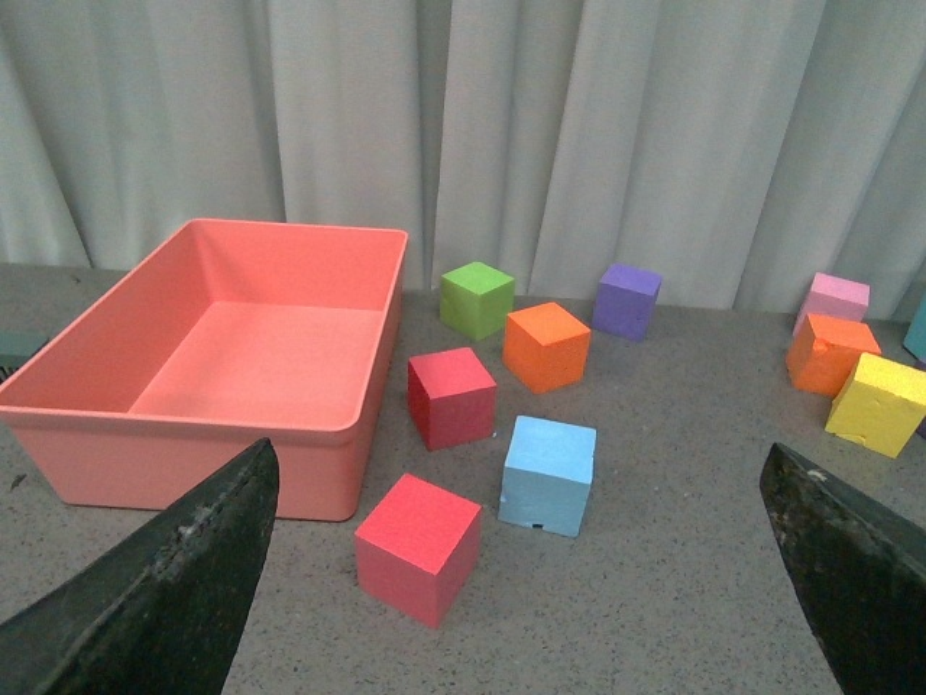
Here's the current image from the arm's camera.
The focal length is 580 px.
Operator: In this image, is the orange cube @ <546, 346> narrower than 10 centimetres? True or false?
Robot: true
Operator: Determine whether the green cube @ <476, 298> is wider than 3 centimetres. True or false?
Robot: true
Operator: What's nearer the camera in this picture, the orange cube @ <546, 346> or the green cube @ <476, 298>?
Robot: orange cube
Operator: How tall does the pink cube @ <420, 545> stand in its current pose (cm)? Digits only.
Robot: 6
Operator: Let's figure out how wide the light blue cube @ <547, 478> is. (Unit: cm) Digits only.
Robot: 6
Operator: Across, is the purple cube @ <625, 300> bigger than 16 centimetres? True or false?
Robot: false
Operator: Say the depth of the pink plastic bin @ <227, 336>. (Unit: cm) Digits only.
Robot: 63
